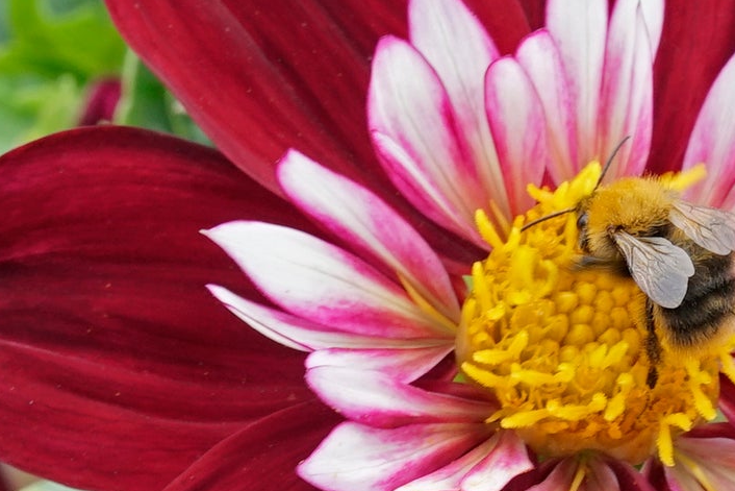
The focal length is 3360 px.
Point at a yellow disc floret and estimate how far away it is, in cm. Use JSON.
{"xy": [577, 341], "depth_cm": 24.8}
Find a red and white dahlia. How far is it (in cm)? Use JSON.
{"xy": [553, 406], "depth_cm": 24.5}
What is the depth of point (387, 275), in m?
0.241
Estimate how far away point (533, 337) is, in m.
0.248
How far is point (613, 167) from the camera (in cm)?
24.6
